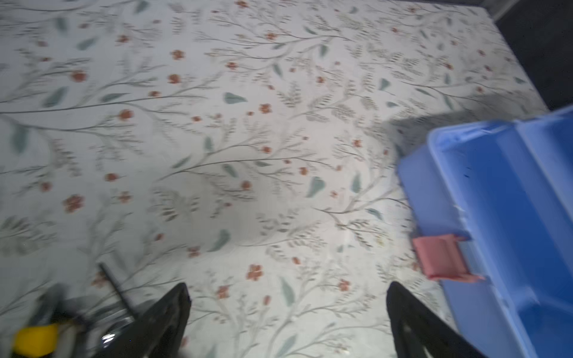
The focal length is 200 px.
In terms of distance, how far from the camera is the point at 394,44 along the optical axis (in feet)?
1.280

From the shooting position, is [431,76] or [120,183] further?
[431,76]

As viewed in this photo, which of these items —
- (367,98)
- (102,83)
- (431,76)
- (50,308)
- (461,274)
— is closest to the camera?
(50,308)

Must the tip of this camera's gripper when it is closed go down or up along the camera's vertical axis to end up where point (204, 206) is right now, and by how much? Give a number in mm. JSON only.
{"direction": "up", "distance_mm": 21}

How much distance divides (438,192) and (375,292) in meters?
0.133

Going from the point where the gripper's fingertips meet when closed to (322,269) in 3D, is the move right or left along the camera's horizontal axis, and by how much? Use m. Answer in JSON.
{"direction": "right", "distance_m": 0.042}

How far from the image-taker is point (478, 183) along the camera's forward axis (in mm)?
325

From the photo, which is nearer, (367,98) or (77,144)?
(77,144)

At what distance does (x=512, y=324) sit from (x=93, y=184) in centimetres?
42.9

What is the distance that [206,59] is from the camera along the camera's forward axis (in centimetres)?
29.2

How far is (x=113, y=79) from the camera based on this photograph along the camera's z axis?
10.04 inches

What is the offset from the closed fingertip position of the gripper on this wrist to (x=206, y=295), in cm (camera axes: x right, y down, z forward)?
(-8.1, 6.0, 11.1)

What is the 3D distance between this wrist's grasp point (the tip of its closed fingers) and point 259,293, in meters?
0.140

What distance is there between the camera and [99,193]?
21.4 cm

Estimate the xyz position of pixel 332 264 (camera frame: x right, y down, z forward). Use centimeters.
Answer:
(5.4, 9.6, 24.0)

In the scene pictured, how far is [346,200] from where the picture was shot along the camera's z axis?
269 millimetres

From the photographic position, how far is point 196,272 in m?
0.210

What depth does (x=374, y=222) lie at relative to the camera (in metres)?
0.268

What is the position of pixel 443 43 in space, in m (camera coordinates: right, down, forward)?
(0.328, -0.266, 0.423)

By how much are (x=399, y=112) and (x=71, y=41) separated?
1.563 ft

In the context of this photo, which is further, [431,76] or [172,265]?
[431,76]

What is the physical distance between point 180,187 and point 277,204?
115 mm

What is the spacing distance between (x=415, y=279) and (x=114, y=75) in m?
0.453

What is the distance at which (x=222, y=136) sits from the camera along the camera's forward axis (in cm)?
26.1

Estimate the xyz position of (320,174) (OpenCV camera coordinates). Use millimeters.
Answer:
(46, -5, 273)

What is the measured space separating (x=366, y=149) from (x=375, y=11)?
305 millimetres

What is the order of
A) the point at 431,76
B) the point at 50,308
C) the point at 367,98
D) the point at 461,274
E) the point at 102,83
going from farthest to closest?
the point at 431,76, the point at 367,98, the point at 102,83, the point at 461,274, the point at 50,308
